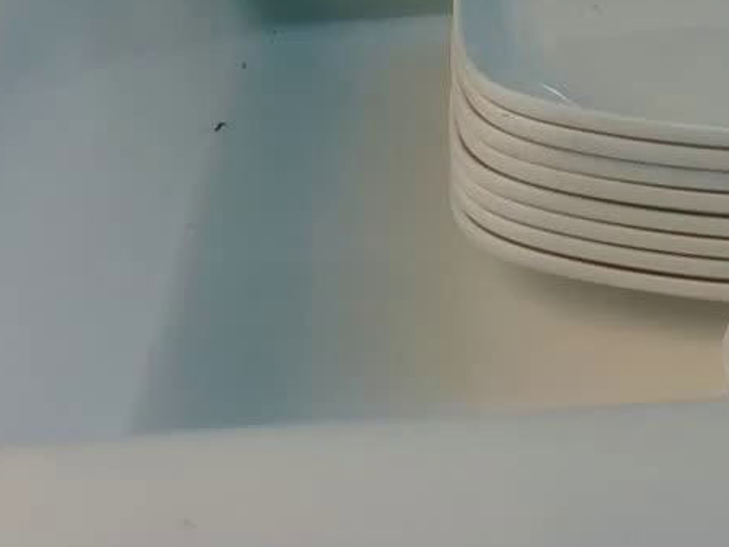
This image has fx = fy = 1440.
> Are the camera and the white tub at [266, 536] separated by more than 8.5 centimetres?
Yes.
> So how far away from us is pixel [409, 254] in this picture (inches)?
18.1 inches.
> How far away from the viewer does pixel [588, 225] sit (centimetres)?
37.8 centimetres.
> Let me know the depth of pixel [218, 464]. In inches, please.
6.6 inches.
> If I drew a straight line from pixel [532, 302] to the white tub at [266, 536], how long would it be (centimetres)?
27.7 centimetres.
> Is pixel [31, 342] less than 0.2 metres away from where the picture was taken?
No.
